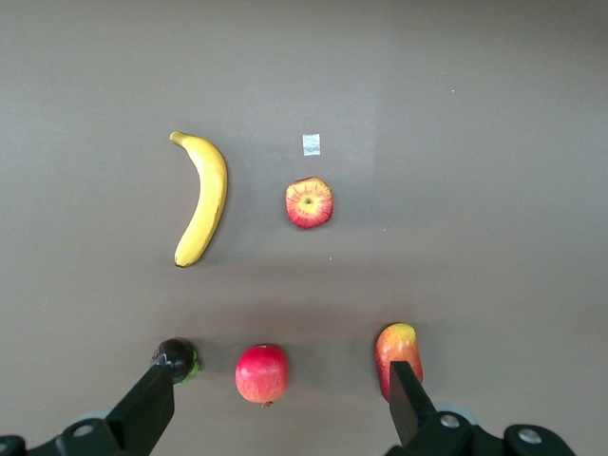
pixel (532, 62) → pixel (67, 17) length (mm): 655
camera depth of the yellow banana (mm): 508
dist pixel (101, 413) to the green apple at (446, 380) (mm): No green apple in view
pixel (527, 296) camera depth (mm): 553
